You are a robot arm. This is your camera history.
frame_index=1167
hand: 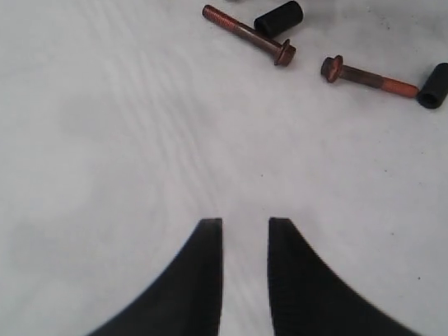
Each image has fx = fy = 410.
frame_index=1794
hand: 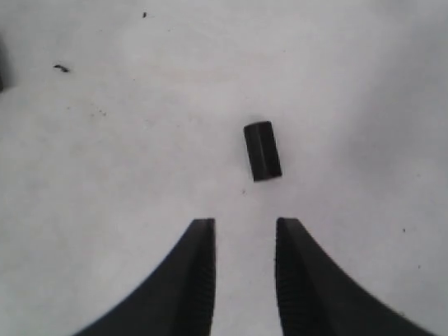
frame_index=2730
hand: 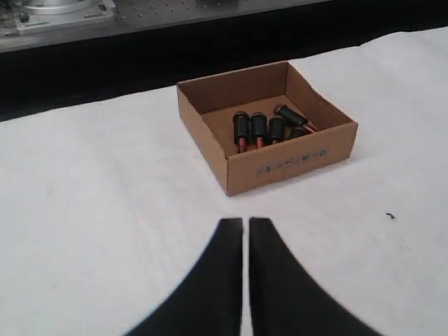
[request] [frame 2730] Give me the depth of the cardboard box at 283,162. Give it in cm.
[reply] About 39.7 centimeters
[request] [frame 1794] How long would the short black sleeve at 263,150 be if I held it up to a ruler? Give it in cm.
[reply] About 3.3 centimeters
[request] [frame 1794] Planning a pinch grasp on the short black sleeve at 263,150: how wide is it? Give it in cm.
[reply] About 1.7 centimeters
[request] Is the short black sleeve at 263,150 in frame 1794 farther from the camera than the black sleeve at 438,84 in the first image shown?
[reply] Nope
